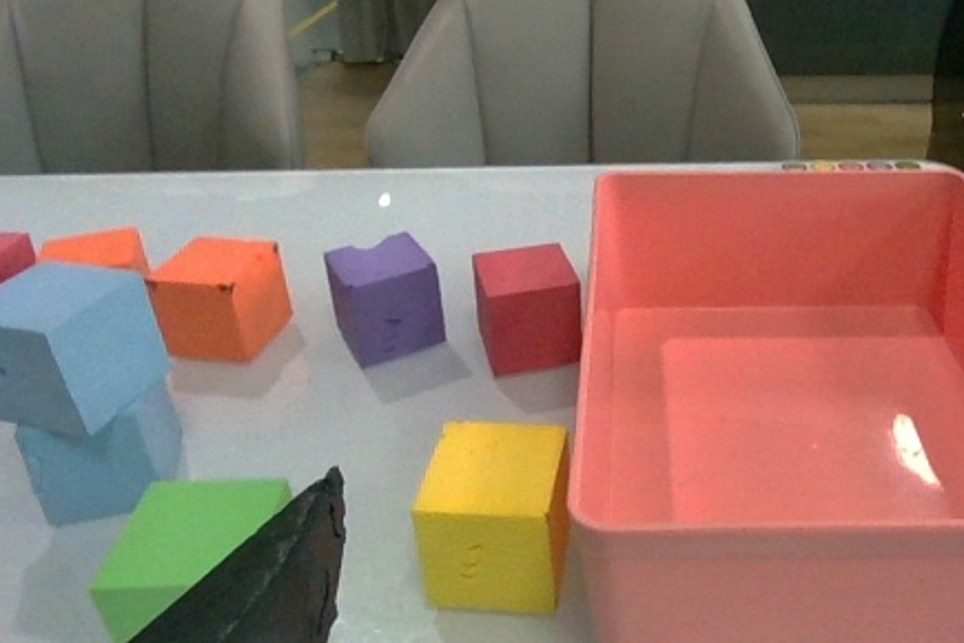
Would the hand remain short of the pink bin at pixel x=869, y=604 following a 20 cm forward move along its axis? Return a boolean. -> False
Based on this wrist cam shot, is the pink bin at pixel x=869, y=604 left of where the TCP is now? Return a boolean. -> False
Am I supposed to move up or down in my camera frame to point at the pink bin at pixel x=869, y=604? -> Down
